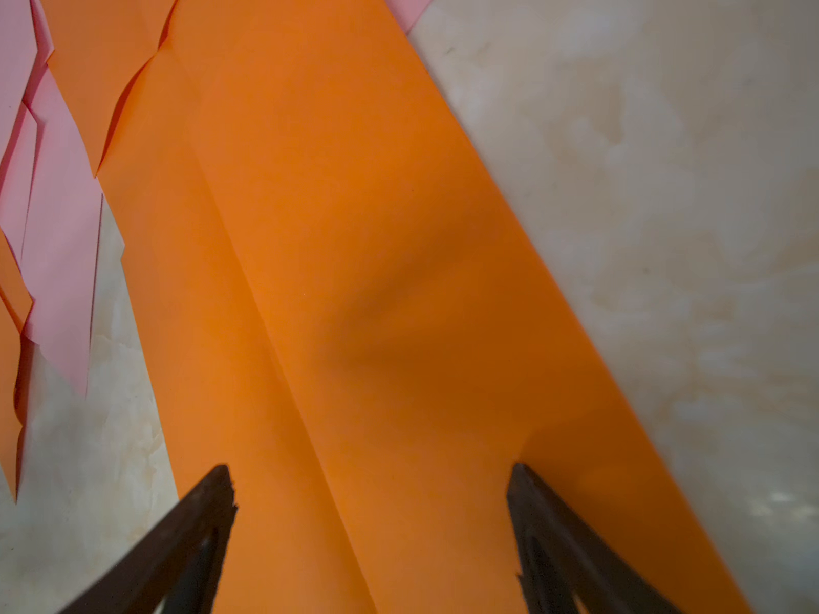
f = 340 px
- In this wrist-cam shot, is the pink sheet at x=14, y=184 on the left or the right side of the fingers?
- Left for the pink sheet at x=14, y=184.
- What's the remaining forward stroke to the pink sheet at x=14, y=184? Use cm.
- Looks like 26.7 cm.
